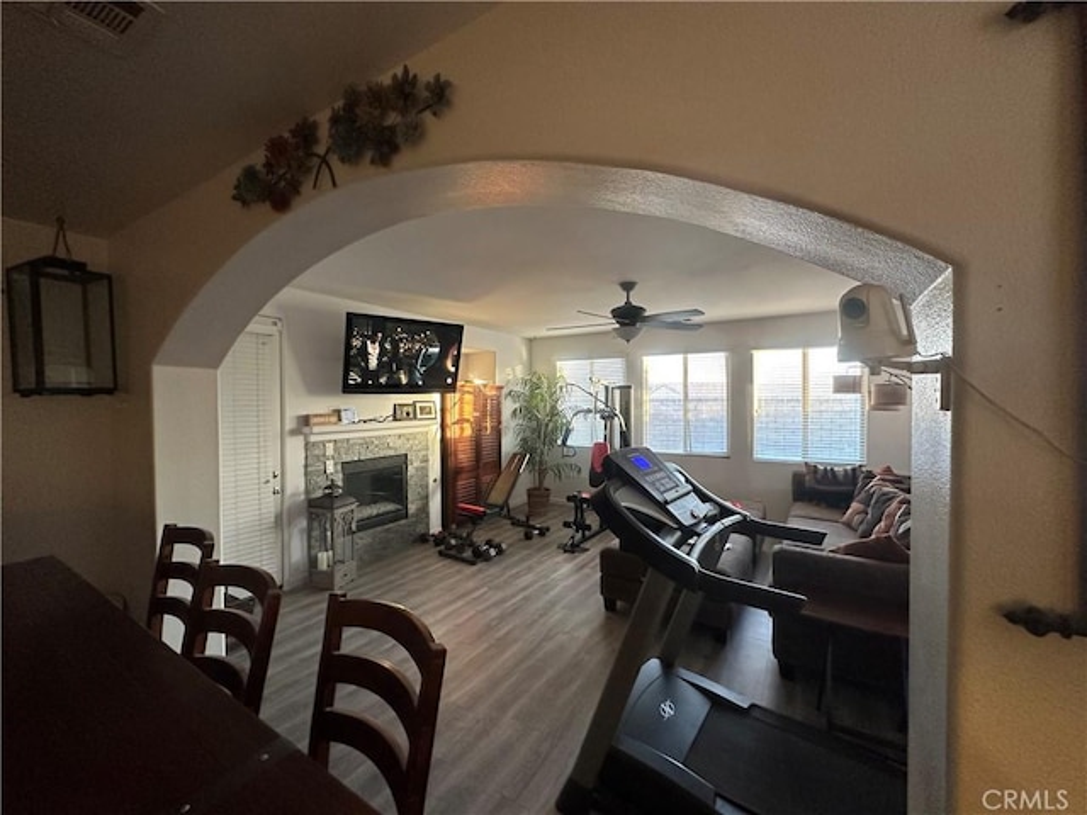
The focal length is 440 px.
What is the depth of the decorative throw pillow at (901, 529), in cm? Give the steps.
Opposite edges: (907, 503), (906, 550)
Actual size ~ 29.2 cm
Size in pixels = sqrt((907 - 906)**2 + (550 - 503)**2) = 47 px
Depth = focal length * actual size / size in pixels = 440 * 29.2 / 47 = 273.4 cm
